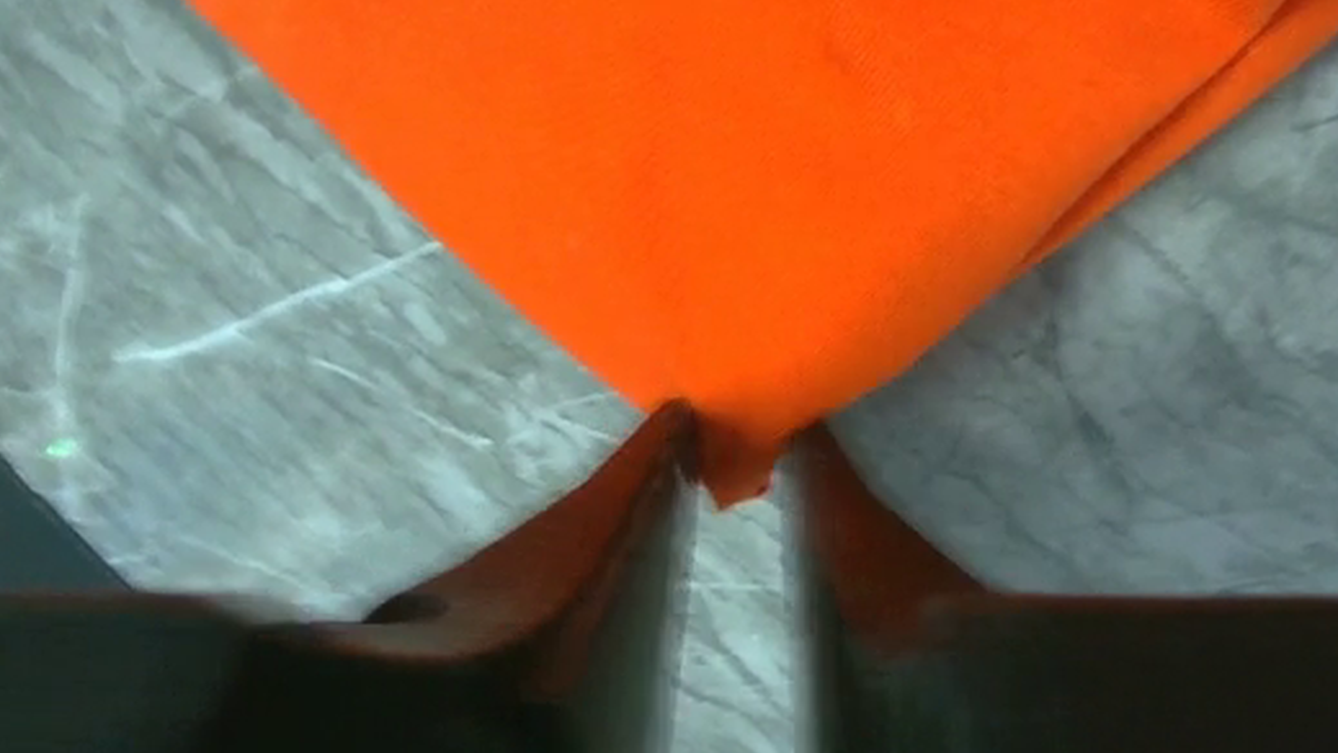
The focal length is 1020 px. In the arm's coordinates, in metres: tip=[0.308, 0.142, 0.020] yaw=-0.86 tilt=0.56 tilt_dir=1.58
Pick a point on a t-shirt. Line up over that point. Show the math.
T-shirt: pixel (754, 21)
Going straight down, the gripper lands at: (736, 424)
Gap right in the image ~ 0.006 m
Gap up in the image ~ 0.061 m
Image right, in the arm's axes = (cos(yaw), sin(yaw)) = (cos(-0.86), sin(-0.86)) = (0.652, -0.758)
Image up, in the arm's axes = (-sin(yaw), cos(yaw)) = (0.758, 0.652)
Move = gap right * image right + gap up * image up = 0.006 * (0.652, -0.758) + 0.061 * (0.758, 0.652) = (0.050, 0.035) m
Target = tip + move = (0.308, 0.142) + (0.050, 0.035) = (0.358, 0.177) m
Length of the move = sqrt(0.050**2 + 0.035**2) = 0.061 m
Already lined up (within 0.02 m)? 0.061 >= 0.02, so no
